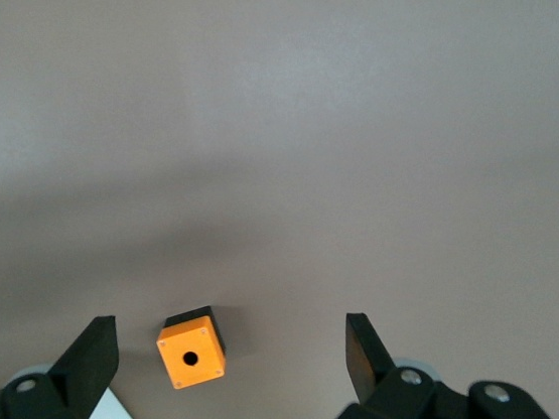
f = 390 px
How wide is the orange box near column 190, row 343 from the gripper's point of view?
3.3 in
